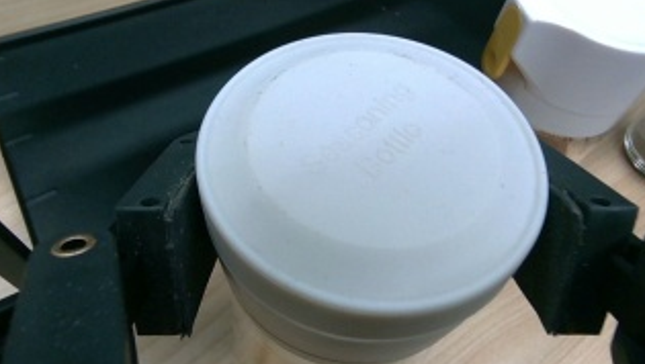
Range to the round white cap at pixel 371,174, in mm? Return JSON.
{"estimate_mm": 73}
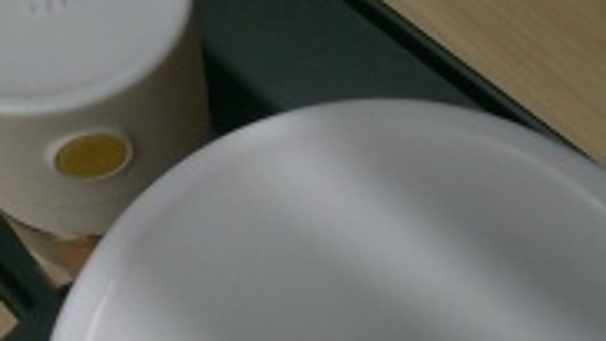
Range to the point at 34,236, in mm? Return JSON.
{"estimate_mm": 180}
